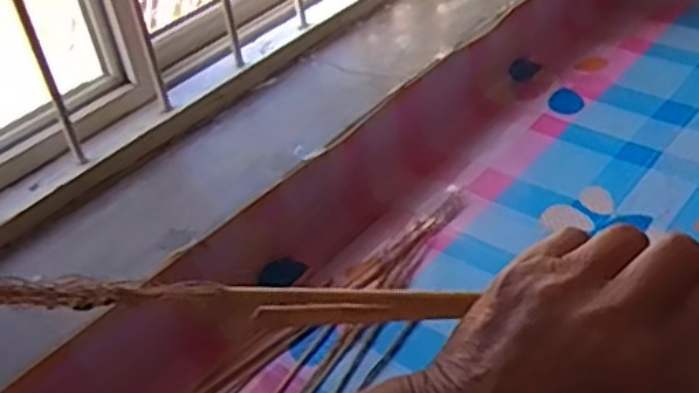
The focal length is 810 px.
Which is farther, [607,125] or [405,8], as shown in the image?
[405,8]

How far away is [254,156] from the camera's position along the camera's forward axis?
4.051 feet

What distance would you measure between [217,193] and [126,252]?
15.5cm

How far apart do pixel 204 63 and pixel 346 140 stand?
330mm

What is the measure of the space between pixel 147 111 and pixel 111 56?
104mm

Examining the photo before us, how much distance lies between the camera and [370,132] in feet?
4.207

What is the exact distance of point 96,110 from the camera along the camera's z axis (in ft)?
4.222

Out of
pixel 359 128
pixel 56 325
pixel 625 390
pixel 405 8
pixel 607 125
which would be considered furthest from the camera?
pixel 405 8

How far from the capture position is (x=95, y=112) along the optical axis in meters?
1.285

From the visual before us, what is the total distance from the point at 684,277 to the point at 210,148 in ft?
3.502

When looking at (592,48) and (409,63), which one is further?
(592,48)

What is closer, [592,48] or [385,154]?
[385,154]

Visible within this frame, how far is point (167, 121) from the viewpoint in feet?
4.313

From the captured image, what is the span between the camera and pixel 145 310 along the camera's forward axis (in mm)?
983

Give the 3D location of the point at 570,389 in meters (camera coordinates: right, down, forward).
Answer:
(0.068, 0.059, 0.243)

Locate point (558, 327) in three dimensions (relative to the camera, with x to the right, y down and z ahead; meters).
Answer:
(0.067, 0.042, 0.253)

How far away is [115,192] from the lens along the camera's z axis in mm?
1205

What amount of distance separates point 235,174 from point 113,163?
19.1 centimetres

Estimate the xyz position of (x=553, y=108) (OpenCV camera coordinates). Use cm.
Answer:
(37.6, -16.1, 147.9)

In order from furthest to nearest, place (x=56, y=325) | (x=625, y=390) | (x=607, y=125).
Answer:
1. (x=607, y=125)
2. (x=56, y=325)
3. (x=625, y=390)

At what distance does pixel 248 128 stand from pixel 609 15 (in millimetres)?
844

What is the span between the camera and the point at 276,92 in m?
1.396

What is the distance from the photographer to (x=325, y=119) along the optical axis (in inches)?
51.28
